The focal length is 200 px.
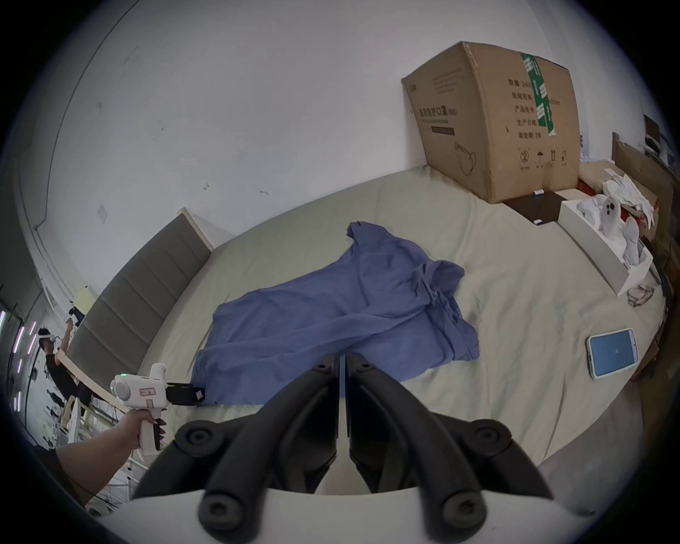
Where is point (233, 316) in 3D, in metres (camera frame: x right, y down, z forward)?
(-0.313, 0.130, 0.529)

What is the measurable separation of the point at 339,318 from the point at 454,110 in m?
0.725

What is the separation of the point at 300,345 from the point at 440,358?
0.805 feet

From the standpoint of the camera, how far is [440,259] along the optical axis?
404mm

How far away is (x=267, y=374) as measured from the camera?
33.3 centimetres

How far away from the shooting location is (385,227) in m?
0.580

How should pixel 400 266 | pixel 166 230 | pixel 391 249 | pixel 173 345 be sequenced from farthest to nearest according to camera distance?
pixel 166 230
pixel 173 345
pixel 391 249
pixel 400 266

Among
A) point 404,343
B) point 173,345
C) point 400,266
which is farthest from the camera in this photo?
point 173,345

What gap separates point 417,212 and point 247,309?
1.928 feet

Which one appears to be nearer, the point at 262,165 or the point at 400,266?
the point at 400,266

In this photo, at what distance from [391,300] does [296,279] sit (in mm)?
284

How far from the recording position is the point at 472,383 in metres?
0.210

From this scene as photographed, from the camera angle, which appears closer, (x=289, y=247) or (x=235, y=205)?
(x=289, y=247)

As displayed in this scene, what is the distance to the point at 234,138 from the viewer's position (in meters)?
0.843

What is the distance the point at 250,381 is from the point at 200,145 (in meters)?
1.255

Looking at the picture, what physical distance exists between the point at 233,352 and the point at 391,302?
36.4 centimetres

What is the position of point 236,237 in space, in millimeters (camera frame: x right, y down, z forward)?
(-679, -225, 1194)

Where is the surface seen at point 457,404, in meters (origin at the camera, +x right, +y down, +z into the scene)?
(0.156, 0.176, 0.200)

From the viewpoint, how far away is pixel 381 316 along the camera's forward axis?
0.336 meters

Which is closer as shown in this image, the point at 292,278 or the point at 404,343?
the point at 404,343

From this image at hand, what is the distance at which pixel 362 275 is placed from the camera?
0.451 m

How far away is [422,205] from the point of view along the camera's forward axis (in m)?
0.606

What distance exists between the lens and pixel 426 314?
31.9 cm
